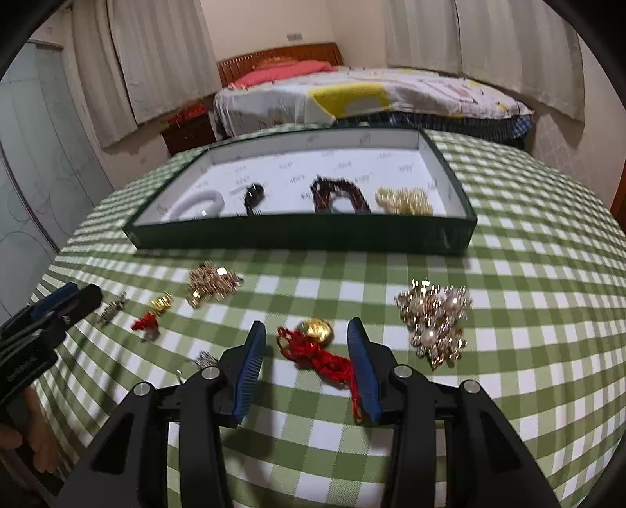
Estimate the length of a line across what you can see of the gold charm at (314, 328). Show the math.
True span ≈ 1.9 cm
Opposite edges: (303, 321), (332, 338)
Span in pixels = √((332 - 303)² + (338 - 321)²) = 34 px
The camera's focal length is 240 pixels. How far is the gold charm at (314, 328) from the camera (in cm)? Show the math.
Depth = focal length · true span / span in pixels = 240 · 1.9 / 34 = 13.4 cm
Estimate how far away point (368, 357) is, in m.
0.087
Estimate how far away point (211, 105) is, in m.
1.833
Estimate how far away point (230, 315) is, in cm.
15.1
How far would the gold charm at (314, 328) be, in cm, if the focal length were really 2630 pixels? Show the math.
Depth = focal length · true span / span in pixels = 2630 · 1.9 / 34 = 147.0 cm
